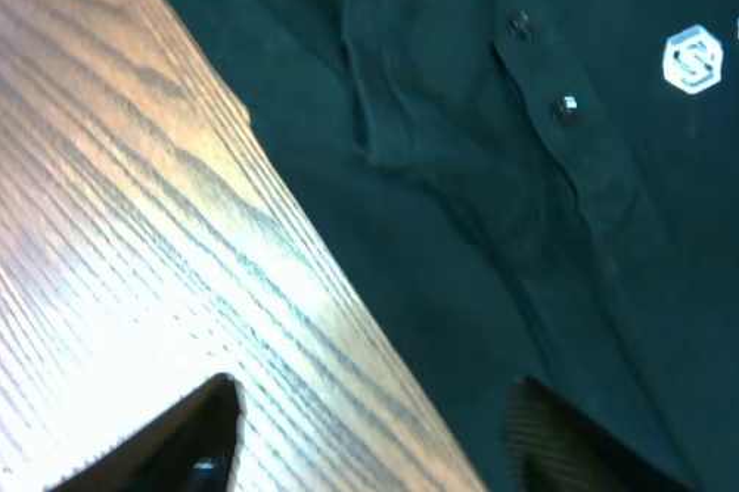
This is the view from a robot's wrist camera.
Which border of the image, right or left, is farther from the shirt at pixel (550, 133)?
left

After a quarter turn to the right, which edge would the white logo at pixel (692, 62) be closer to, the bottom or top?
bottom

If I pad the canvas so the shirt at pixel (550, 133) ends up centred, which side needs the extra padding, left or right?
right

